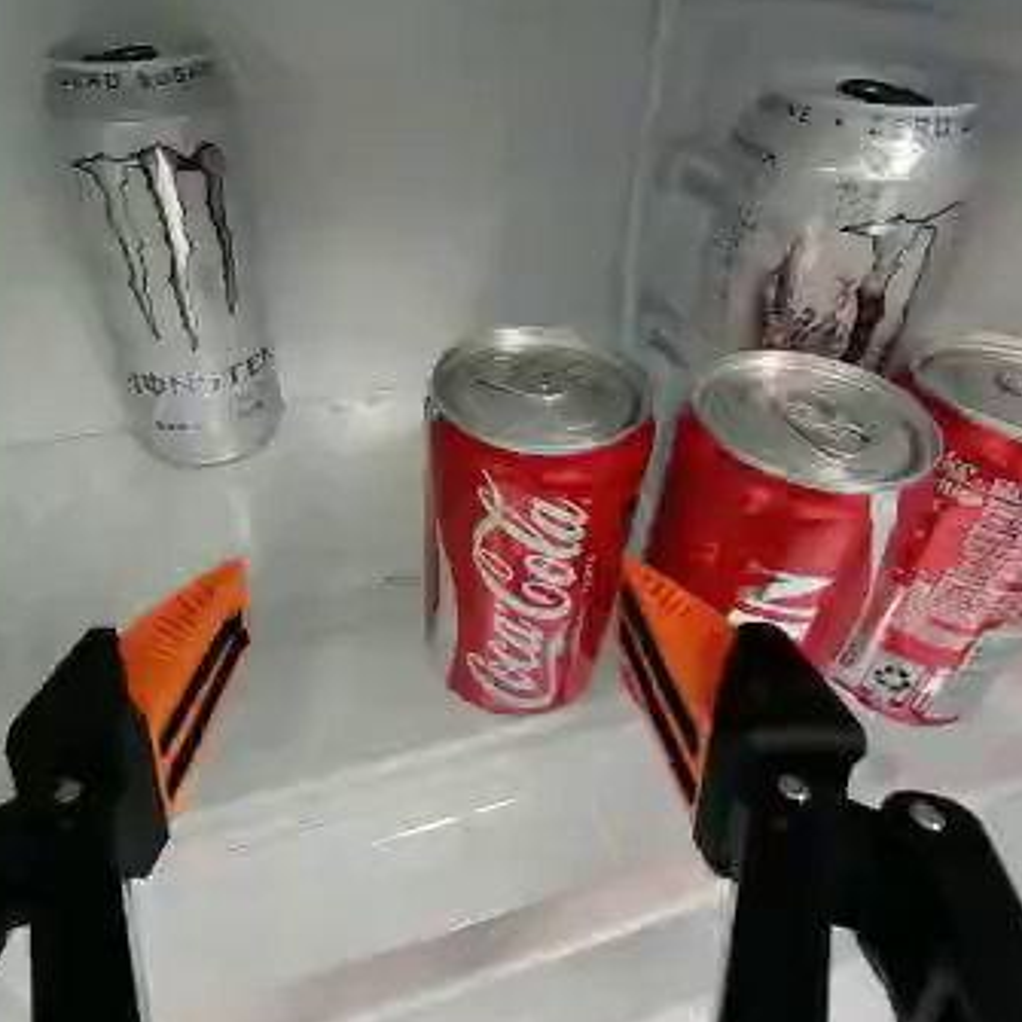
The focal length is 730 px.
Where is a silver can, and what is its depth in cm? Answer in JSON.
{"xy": [141, 114], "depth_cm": 23.0}
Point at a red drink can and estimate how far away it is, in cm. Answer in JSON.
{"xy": [541, 419], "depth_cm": 17.3}
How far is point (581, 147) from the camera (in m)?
0.343
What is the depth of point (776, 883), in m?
0.103
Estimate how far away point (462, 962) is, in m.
0.171
